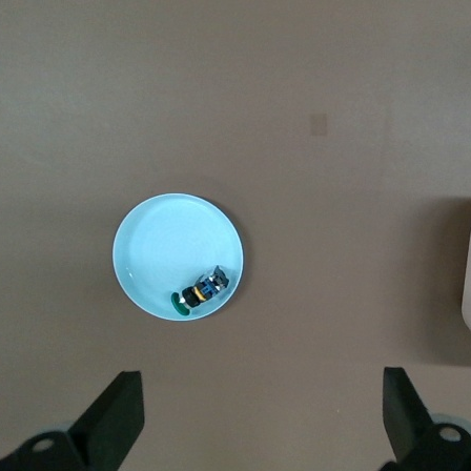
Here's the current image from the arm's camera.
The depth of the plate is 586 mm.
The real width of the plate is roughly 184 mm.
